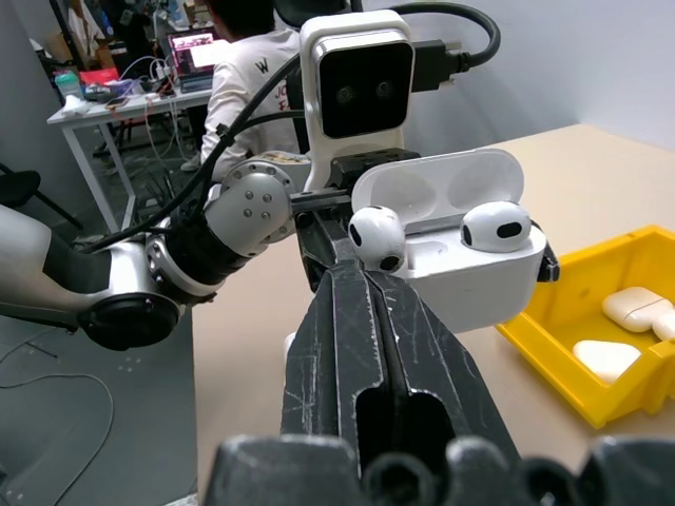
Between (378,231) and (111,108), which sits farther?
(111,108)

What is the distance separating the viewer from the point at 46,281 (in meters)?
0.252

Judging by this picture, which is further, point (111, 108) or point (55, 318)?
point (111, 108)

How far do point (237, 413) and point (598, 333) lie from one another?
312mm

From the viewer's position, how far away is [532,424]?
0.972 ft

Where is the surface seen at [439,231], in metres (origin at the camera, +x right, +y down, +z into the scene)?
(0.033, -0.007, 0.129)

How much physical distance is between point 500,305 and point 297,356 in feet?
0.276

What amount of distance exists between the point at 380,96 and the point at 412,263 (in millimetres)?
85

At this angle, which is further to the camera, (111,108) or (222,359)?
(111,108)

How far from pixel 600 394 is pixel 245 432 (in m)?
0.253

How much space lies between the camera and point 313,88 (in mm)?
168

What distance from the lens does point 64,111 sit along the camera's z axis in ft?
4.677

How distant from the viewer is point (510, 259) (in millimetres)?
118

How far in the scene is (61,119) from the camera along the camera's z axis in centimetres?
142.3

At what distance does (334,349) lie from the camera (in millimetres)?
66

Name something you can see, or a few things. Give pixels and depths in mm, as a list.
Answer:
- person (248, 74): 957 mm

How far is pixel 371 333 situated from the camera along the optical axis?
2.66 inches

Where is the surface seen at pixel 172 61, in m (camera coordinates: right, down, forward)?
(-0.584, -0.703, 1.518)
